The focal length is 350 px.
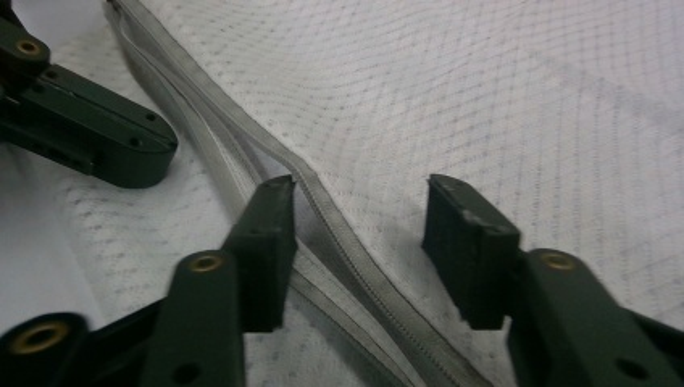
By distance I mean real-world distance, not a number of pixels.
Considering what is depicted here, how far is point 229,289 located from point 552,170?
12.5 cm

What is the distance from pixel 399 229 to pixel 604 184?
8.6 centimetres

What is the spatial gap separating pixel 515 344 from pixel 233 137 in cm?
9.9

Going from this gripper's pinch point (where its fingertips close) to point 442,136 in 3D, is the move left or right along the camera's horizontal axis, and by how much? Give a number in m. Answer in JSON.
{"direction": "right", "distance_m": 0.031}

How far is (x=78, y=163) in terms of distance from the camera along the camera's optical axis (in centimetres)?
10.9

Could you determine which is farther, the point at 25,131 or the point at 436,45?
the point at 436,45

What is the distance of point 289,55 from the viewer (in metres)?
0.160

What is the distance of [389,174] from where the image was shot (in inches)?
4.63

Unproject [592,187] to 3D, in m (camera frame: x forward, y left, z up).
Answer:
(0.128, -0.092, 0.002)

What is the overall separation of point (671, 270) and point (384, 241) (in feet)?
0.307

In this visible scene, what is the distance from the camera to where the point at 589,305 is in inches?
2.25

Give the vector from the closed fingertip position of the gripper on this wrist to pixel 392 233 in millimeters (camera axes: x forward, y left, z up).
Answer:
(-15, -5, -4)

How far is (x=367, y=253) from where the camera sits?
0.090 metres

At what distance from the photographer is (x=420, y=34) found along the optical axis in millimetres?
165

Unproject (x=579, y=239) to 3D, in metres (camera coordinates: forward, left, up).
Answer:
(0.117, -0.080, -0.016)

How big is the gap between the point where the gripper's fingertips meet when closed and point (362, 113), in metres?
0.051

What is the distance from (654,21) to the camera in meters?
0.149

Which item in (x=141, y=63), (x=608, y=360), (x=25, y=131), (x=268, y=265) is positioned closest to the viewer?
(x=608, y=360)

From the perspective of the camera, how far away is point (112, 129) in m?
0.109

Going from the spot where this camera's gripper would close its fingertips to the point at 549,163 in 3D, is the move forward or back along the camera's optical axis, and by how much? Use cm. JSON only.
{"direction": "forward", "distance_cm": 2.2}

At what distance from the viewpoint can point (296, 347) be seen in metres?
0.089

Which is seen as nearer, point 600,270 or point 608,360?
point 608,360

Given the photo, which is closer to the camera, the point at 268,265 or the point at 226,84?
the point at 268,265

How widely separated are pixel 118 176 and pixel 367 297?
0.093 metres

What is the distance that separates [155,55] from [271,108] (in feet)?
0.207

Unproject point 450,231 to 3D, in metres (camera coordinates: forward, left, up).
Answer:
(0.083, -0.026, -0.009)

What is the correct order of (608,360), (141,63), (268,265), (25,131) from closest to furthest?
(608,360) → (268,265) → (25,131) → (141,63)
